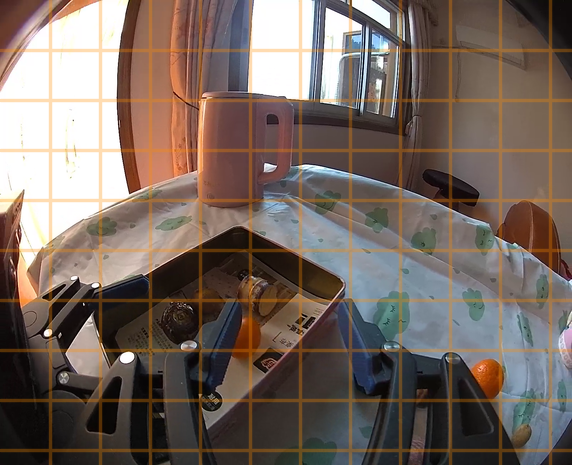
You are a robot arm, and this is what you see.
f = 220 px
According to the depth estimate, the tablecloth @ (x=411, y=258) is 294 mm from the camera.
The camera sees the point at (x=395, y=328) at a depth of 198 mm.
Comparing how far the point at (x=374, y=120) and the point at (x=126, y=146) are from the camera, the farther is the point at (x=374, y=120).
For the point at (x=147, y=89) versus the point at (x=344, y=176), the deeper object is the point at (x=147, y=89).
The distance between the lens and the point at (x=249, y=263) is 264 mm.
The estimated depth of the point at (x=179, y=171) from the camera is 869 mm.
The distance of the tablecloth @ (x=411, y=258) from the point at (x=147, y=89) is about 1112 mm.
